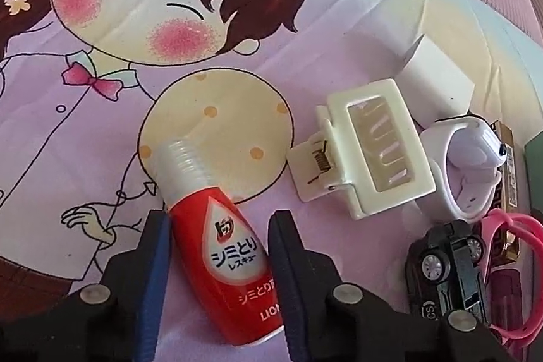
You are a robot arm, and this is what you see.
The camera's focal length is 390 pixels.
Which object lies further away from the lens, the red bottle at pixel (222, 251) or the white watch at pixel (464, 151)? The white watch.
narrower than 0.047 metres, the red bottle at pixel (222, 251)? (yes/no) Yes.
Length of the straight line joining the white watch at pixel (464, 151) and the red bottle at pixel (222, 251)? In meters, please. About 0.130 metres.
